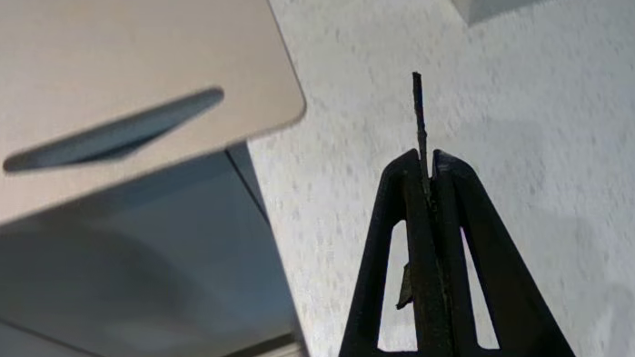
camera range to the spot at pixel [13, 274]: 577 millimetres
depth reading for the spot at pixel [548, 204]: 346 millimetres
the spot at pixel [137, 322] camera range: 796 millimetres
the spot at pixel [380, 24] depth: 426 millimetres
